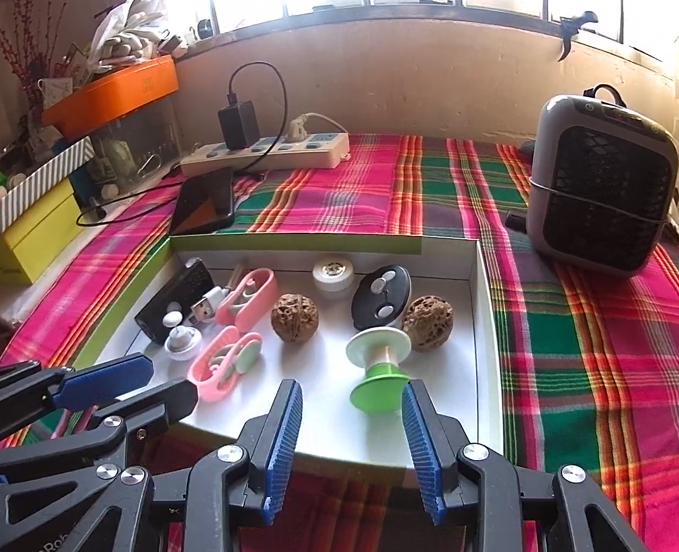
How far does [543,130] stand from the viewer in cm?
18.9

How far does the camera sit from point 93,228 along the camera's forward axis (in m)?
0.402

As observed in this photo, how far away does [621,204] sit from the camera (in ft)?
0.557

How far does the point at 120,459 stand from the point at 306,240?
18.1cm

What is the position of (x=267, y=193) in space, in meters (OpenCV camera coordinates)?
(-0.081, -0.093, 0.364)

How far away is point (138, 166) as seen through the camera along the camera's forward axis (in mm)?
502

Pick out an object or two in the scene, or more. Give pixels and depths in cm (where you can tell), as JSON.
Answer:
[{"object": "yellow box", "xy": [30, 239]}, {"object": "grey fan heater", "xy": [600, 185], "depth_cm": 17.3}, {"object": "worktop", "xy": [596, 354], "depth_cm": 16.3}]

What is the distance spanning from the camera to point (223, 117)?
0.417 metres

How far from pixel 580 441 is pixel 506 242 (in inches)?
6.83

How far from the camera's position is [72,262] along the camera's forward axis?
335mm

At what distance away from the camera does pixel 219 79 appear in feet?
1.688

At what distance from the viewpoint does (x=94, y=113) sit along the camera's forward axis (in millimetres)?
382

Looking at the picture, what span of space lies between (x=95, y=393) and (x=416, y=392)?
5.71 inches

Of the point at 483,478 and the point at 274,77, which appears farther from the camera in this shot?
the point at 274,77

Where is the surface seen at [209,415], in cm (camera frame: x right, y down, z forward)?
(-7.5, 7.7, 16.7)

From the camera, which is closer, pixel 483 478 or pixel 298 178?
pixel 483 478

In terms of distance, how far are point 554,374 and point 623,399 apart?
0.169 feet

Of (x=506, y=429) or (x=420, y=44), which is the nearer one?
(x=506, y=429)
